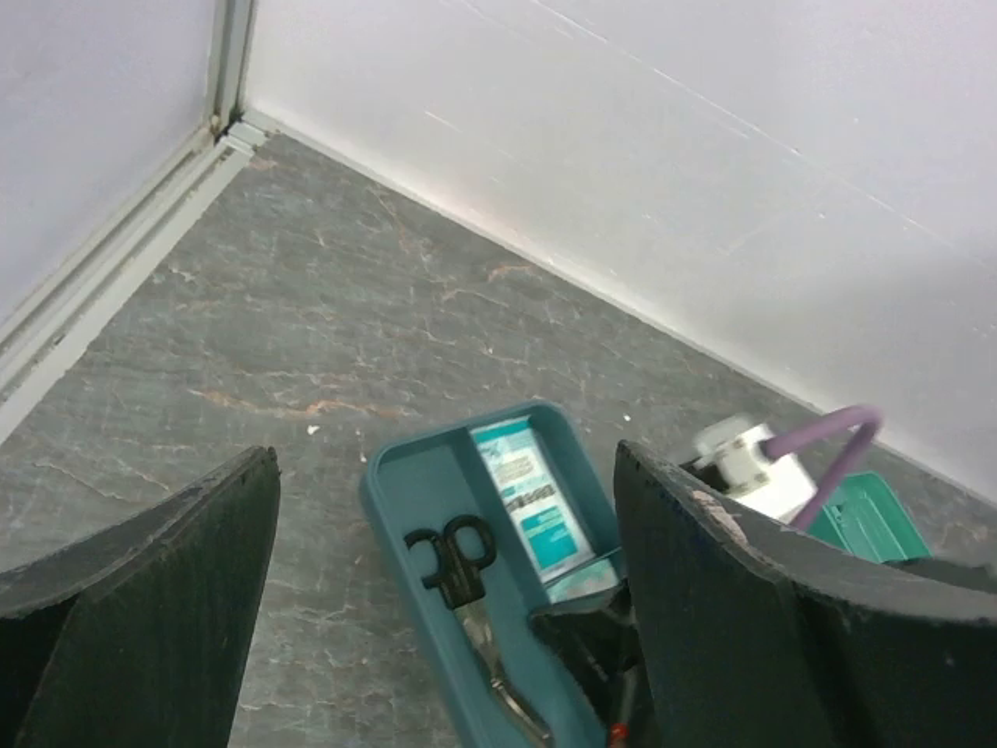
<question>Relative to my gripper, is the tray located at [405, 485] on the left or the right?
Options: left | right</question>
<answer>left</answer>
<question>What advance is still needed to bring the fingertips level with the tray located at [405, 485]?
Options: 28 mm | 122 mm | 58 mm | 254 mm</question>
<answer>122 mm</answer>
